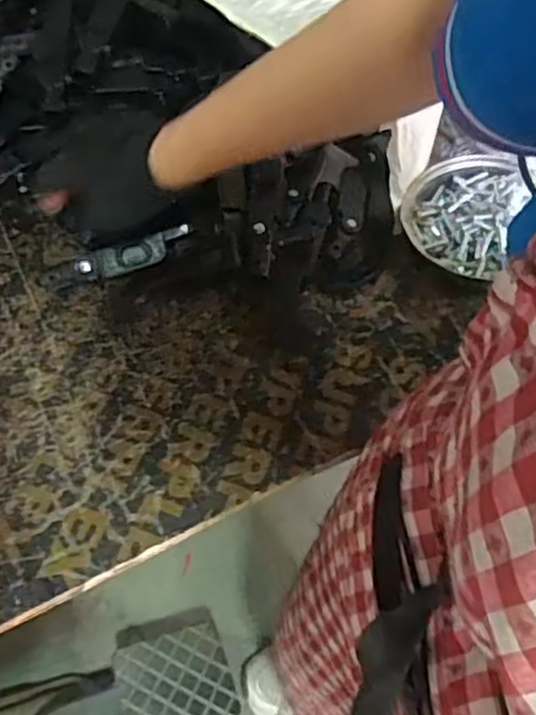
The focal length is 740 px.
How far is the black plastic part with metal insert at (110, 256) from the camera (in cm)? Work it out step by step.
Opposite edges: (42, 279), (189, 235)
Physical span ~ 13.0 cm
Apparent span = sqrt((189 - 42)**2 + (279 - 235)**2) = 153 px
Distance = focal length * physical span / apparent span = 740 * 13.0 / 153 = 62.9 cm
